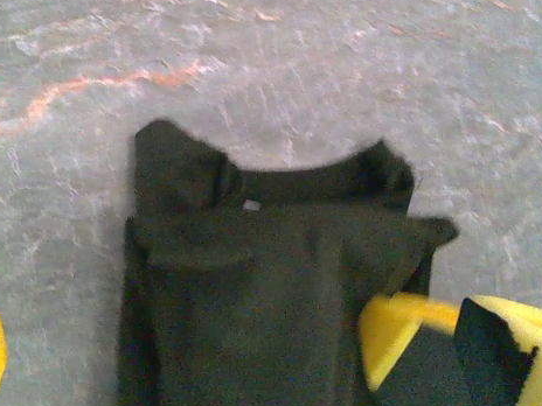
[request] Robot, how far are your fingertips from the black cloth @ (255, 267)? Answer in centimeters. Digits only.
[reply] 10.2
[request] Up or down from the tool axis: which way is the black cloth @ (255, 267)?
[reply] down
